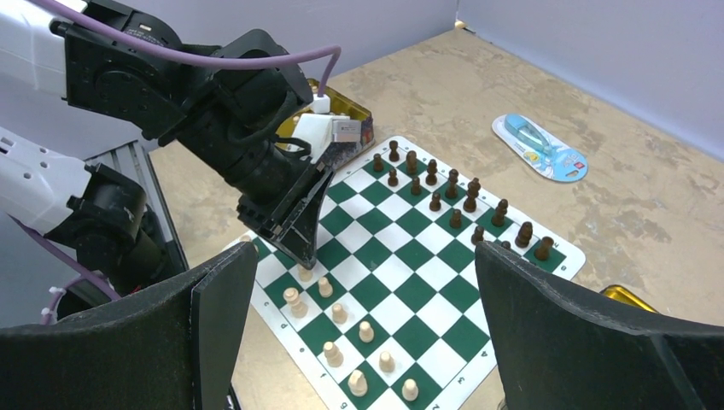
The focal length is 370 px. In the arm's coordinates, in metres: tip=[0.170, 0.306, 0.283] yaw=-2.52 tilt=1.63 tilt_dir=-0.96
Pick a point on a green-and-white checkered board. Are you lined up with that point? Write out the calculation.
Green-and-white checkered board: at (395, 264)
Spot straight below the gripper: below the picture
Error right in the picture ≈ 0.011 m
Error up in the picture ≈ 0.168 m
Picture right, in the arm's axes = (cos(yaw), sin(yaw)) = (cos(-2.52), sin(-2.52)) = (-0.813, -0.582)
Picture up, in the arm's axes = (-sin(yaw), cos(yaw)) = (0.582, -0.813)
Move = error right · picture right + error up · picture up = 0.011 · (-0.813, -0.582) + 0.168 · (0.582, -0.813) = (0.089, -0.143) m
Goal = tip + move = (0.170, 0.306) + (0.089, -0.143) = (0.259, 0.163) m
Length of the move = √(0.089² + (-0.143)²) = 0.168 m
Lined up (within 0.02 m)? 0.168 ≥ 0.02, so no
